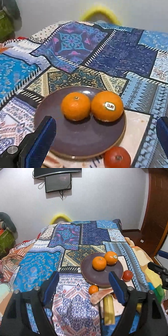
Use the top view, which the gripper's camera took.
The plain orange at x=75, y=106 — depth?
Roughly 301 millimeters.
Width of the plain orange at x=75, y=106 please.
Roughly 64 millimeters.
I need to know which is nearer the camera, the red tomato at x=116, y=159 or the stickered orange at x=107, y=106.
The red tomato.
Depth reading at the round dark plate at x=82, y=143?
Roughly 277 millimeters.
